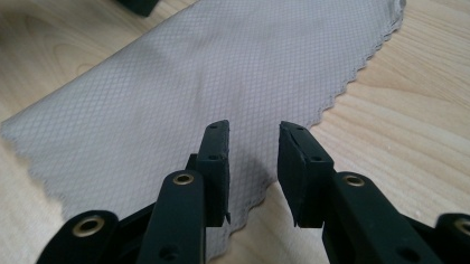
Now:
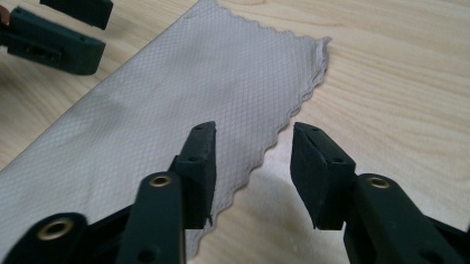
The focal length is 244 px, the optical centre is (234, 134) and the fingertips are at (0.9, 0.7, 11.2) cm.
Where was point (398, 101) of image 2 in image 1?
[465, 54]
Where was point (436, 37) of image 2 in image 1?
out of view
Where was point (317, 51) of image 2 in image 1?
[396, 3]
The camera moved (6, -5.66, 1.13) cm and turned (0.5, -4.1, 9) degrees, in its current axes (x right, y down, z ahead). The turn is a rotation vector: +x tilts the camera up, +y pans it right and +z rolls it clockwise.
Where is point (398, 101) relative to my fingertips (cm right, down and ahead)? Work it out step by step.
In image 1: (465, 54)
Lens distortion: small
Without the rotation = (465, 54) rotated by (-0.5, 4.1, -9) degrees = (483, 12)
Disparity in y = 12 − 101 = -89 px
Pixels from centre = 12 − 134 = -122 px
Depth = (focal length × move down − pixels from centre × move ahead) ÷ disparity = (244 × (-5.66) − (-122) × 1.13) ÷ (-89) = (-1381.04 − (-137.86)) ÷ (-89) = -1243.18 ÷ (-89) = 14.0 cm
Right of the camera ≈ 9.6 cm
Down from the camera ≈ -1.9 cm
Offset = (right, down, depth) − fingertips = (9.6, -1.9, 14.0) − (0.9, 0.7, 11.2) = (8.7, -2.6, 2.8) cm
If I closed now, would that point be between the fingertips? no
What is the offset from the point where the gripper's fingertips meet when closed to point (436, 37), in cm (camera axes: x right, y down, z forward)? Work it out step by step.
In image 1: out of view, so can't triangulate
Depth by eye ≈ 16.0 cm
Right of the camera ≈ 13.4 cm
Down from the camera ≈ -6.4 cm
Offset = (right, down, depth) − fingertips = (13.4, -6.4, 16.0) − (0.9, 0.7, 11.2) = (12.5, -7.1, 4.8) cm
If I closed now, would that point be between the fingertips? no
